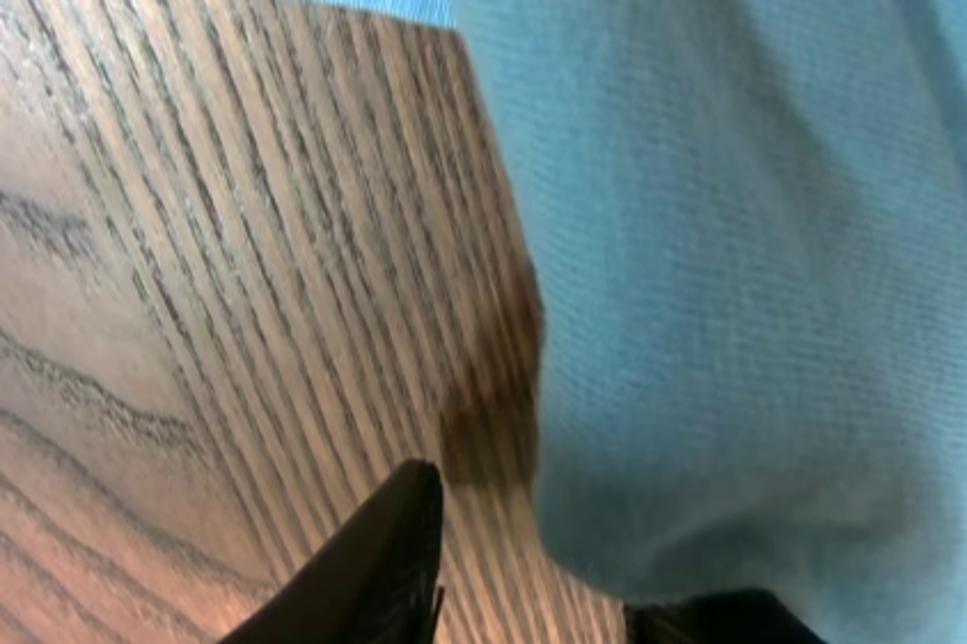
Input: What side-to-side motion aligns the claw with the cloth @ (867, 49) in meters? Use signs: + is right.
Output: +0.034
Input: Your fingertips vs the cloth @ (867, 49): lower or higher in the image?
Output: lower
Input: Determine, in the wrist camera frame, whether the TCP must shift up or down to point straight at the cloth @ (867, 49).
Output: up
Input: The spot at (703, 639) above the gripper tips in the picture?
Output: no
